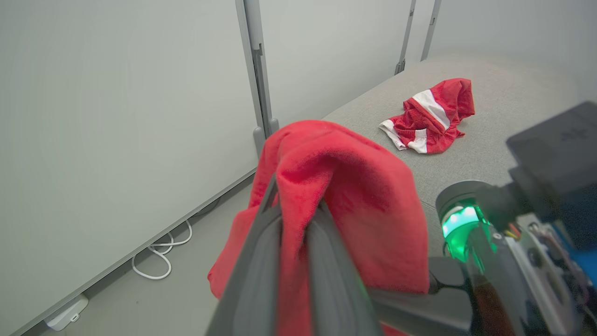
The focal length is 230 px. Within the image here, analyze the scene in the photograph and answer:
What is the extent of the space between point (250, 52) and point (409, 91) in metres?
0.48

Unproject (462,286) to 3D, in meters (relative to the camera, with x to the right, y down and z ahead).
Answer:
(0.076, 0.058, 0.102)

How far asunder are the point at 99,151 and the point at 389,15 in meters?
1.29

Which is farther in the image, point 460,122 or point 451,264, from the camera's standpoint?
point 460,122

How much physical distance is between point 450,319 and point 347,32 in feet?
3.43

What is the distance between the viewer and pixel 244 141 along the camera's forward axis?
78.4 centimetres

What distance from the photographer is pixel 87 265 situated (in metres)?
0.55

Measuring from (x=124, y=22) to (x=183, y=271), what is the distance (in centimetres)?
64.0

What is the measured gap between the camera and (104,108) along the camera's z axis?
0.46 meters

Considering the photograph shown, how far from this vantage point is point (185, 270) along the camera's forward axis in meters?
0.66

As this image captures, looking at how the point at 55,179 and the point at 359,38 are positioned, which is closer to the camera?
the point at 55,179

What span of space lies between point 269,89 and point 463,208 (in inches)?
28.23

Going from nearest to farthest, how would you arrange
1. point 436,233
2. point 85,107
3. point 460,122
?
point 436,233
point 85,107
point 460,122

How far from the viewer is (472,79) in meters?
0.69

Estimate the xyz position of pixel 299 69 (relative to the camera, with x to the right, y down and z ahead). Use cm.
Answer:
(0.1, -33.8, 83.1)

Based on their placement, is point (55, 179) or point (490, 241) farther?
point (55, 179)

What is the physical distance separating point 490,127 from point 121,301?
1.02 metres

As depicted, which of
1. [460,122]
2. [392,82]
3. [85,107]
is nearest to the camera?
[85,107]

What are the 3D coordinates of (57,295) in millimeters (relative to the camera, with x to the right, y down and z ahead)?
(-600, 333, 517)

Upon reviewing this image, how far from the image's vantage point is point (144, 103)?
51.2 cm

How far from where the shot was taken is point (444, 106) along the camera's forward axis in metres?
0.42

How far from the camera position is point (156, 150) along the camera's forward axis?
57.3 cm

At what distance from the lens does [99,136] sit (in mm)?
471
